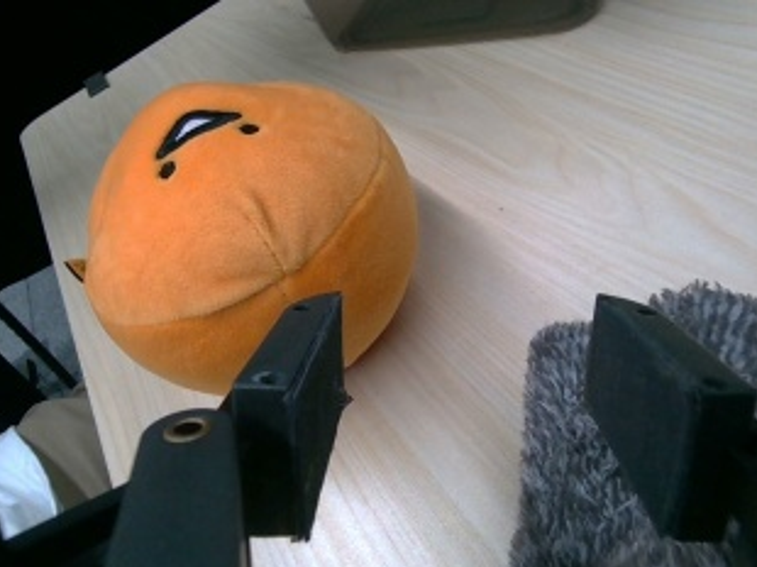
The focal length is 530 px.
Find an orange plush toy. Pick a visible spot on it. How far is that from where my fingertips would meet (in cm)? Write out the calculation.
Where the fingertips would meet: pixel (456, 324), depth ≈ 11.2 cm
Orange plush toy: pixel (255, 216), depth ≈ 14.7 cm
Forward = object depth - fingertip depth = 14.7 - 11.2 = 3.5 cm
Right of the fingertips ≈ -5.3 cm
Down from the fingertips ≈ -2.8 cm
Straight-line distance = √(forward² + right² + down²) = √(3.5² + (-5.3)² + (-2.8)²) = 6.9 cm
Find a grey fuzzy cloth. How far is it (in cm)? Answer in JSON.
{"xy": [584, 541], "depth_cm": 12.7}
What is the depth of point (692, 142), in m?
0.232
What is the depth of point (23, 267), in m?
1.147
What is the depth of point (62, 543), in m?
0.062
